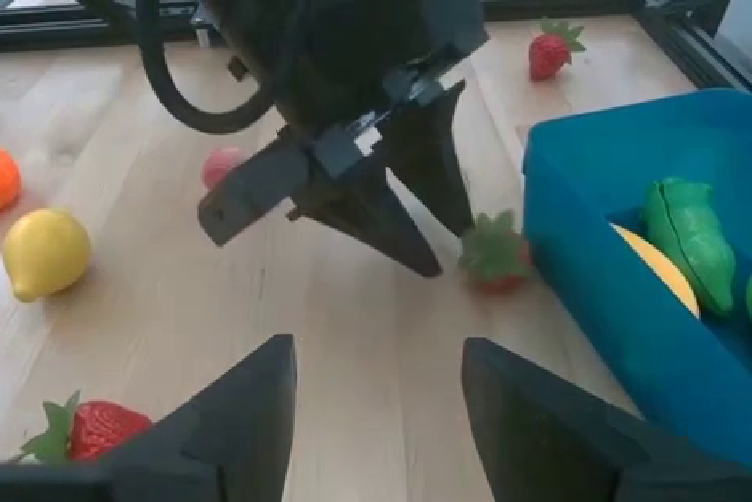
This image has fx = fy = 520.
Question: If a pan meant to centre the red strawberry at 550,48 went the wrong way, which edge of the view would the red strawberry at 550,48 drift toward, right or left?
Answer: right

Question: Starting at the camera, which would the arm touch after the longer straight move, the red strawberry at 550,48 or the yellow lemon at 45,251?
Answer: the red strawberry

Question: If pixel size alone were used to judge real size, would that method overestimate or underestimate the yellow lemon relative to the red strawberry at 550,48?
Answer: overestimate

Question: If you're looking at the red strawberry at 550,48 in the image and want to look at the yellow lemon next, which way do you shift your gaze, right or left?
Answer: left

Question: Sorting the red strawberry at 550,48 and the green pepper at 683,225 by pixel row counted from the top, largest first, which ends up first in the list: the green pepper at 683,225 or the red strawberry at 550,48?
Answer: the green pepper

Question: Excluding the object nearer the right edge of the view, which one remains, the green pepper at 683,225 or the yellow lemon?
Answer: the yellow lemon

